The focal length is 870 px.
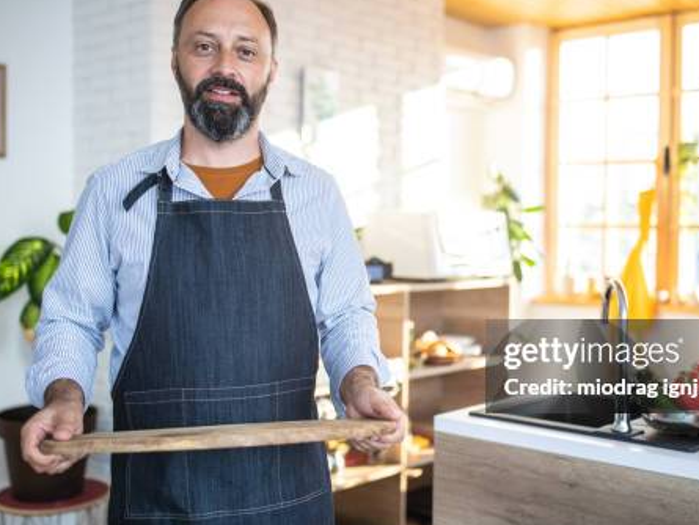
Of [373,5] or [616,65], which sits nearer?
[373,5]

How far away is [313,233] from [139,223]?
0.37m

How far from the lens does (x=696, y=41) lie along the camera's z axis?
19.1 ft

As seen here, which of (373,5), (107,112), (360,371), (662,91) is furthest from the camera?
(662,91)

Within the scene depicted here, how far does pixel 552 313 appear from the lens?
6.43 meters

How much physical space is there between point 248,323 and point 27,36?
106 inches

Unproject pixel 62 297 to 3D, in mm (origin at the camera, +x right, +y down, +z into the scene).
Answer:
(-560, 69, 1729)

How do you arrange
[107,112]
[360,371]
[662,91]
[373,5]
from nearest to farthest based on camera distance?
[360,371] < [107,112] < [373,5] < [662,91]

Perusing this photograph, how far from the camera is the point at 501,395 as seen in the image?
104 inches

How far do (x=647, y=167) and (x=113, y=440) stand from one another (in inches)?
213

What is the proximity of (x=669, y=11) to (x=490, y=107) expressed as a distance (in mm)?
1430

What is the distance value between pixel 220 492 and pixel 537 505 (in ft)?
3.22

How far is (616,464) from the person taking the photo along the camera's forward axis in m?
2.15

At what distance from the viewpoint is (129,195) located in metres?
1.78

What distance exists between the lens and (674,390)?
2172 millimetres

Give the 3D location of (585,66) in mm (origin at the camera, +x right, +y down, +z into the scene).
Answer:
(1760, -1462, 6393)

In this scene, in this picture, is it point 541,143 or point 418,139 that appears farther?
point 541,143

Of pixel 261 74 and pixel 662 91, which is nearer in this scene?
pixel 261 74

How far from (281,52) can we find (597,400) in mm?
2548

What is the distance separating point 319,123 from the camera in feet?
14.4

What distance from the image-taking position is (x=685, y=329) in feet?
18.9

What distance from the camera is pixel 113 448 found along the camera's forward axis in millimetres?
1340

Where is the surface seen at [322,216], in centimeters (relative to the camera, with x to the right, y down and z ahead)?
(-6, -10, 193)
